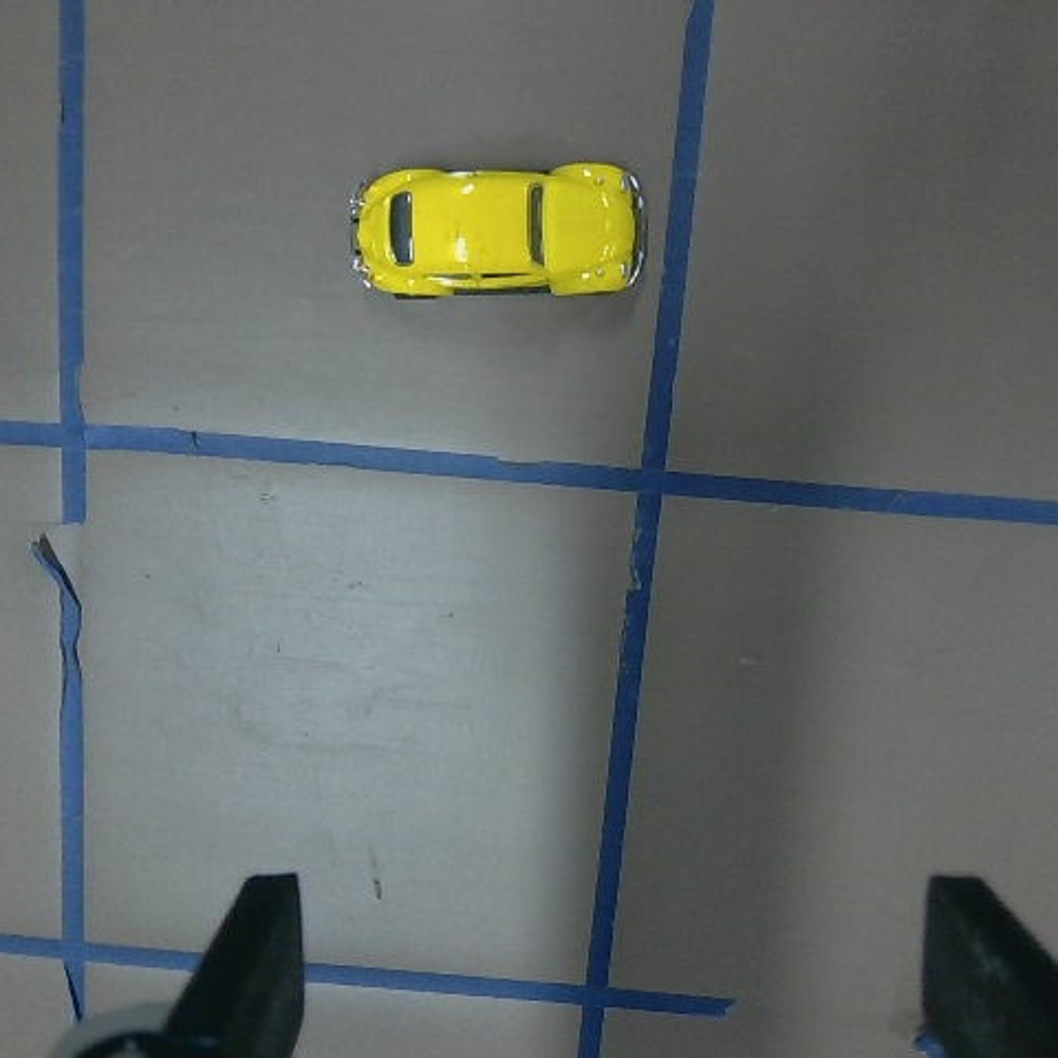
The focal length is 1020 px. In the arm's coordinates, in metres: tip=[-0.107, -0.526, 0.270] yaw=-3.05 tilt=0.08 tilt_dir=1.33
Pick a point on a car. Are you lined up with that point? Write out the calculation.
Car: at (439, 232)
Where the gripper would land: (572, 551)
Offset right in the picture ≈ -0.050 m
Offset up in the picture ≈ 0.127 m
Picture right, in the arm's axes = (cos(yaw), sin(yaw)) = (cos(-3.05), sin(-3.05)) = (-0.996, -0.091)
Picture up, in the arm's axes = (-sin(yaw), cos(yaw)) = (0.091, -0.996)
Move = offset right × picture right + offset up × picture up = -0.050 × (-0.996, -0.091) + 0.127 × (0.091, -0.996) = (0.061, -0.122) m
New position = tip + move = (-0.107, -0.526) + (0.061, -0.122) = (-0.046, -0.648) m
Distance to move = √(0.061² + (-0.122)²) = 0.136 m
Lined up (within 0.02 m)? 0.136 ≥ 0.02, so no
